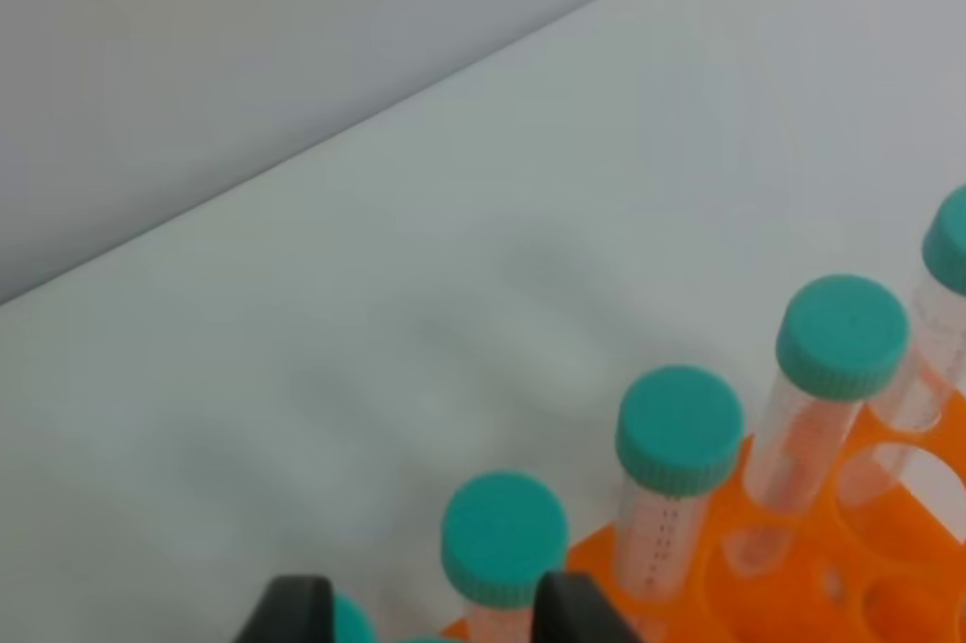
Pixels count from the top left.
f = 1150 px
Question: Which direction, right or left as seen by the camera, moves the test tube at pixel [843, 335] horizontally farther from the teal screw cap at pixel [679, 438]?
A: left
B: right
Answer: B

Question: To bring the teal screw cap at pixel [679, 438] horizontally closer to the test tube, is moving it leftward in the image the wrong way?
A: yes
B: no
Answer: A

